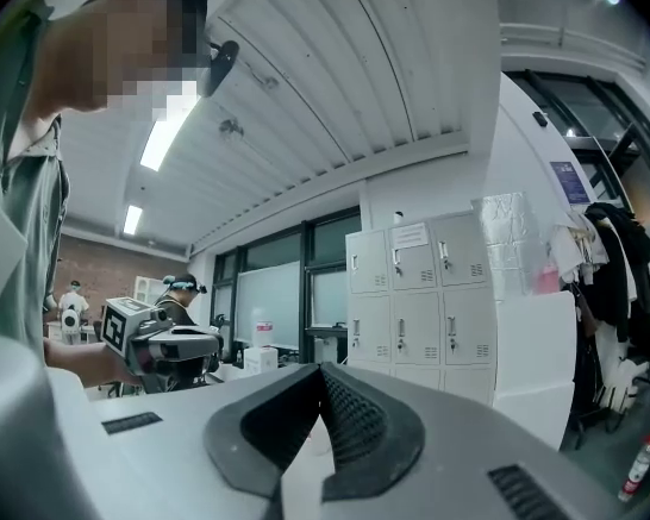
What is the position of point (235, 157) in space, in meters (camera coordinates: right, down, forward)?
(-0.997, -1.168, 1.778)

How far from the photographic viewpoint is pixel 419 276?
1.007 meters

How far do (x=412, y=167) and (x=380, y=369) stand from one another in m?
1.866

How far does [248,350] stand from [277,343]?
659 millimetres

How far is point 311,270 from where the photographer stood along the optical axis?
2.381m

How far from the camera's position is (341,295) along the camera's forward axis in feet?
6.979

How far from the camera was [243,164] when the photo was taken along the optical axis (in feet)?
6.208

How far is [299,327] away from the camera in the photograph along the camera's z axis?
2.171 metres

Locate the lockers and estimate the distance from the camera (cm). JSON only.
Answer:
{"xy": [423, 309], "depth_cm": 94.5}

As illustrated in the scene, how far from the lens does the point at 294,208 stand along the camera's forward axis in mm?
2407

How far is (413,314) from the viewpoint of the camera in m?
0.967

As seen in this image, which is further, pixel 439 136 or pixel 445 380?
pixel 439 136

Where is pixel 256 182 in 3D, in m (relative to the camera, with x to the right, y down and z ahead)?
(-0.895, -1.034, 2.220)

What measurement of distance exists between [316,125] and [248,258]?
269.9 cm

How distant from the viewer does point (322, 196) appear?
2.197m

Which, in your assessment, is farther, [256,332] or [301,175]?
[301,175]

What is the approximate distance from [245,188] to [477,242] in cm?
259.5

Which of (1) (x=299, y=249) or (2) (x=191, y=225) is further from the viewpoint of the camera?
(2) (x=191, y=225)
